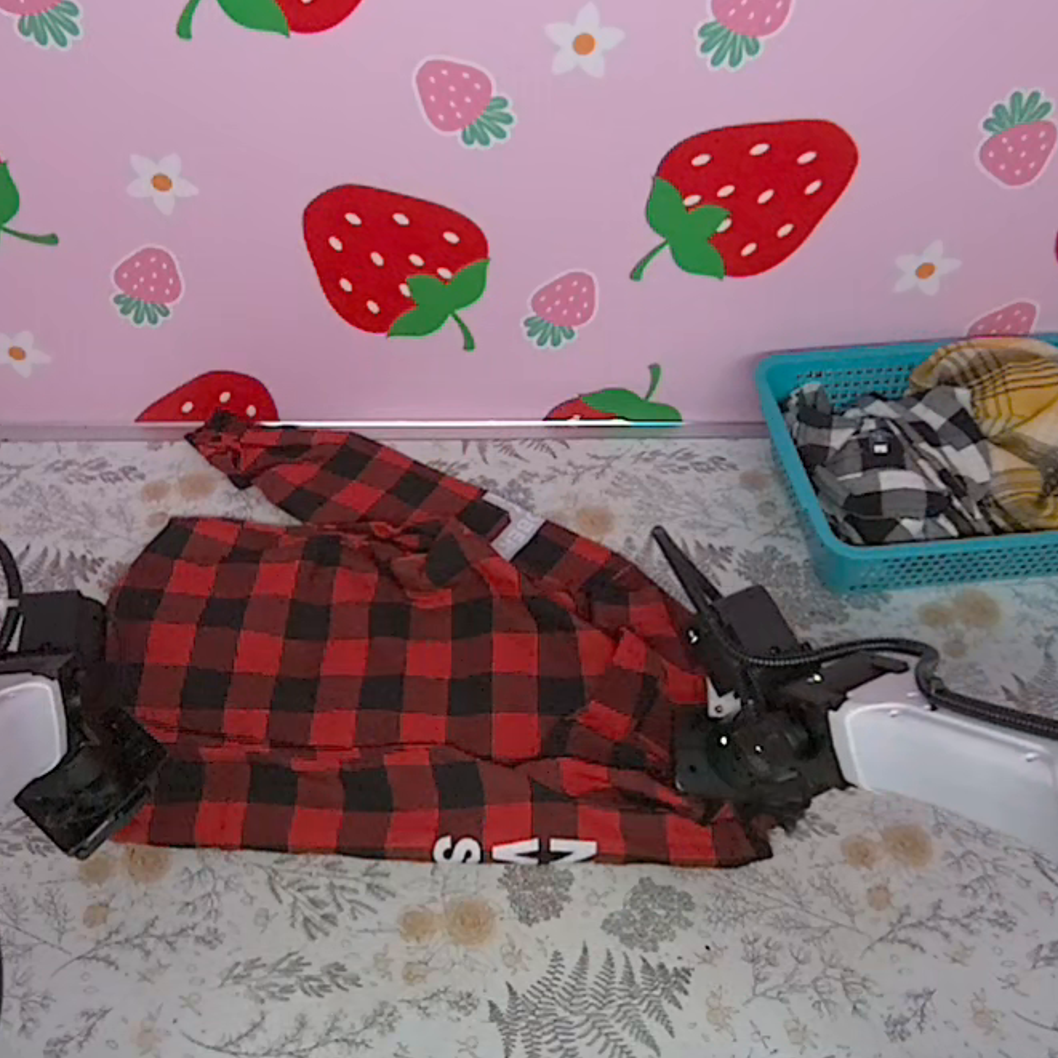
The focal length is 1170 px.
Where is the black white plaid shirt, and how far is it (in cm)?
(917, 464), 107.6 cm
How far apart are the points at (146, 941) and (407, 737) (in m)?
0.26
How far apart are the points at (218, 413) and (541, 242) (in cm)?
39.3
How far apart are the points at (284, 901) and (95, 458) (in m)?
0.54
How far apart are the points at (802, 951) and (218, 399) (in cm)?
78.2
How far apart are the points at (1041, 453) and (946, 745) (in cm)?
60.6
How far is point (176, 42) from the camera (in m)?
0.95
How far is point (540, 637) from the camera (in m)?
1.04
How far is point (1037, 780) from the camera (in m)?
0.54
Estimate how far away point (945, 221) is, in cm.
108.9
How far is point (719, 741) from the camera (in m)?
0.82
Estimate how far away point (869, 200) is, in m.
1.07
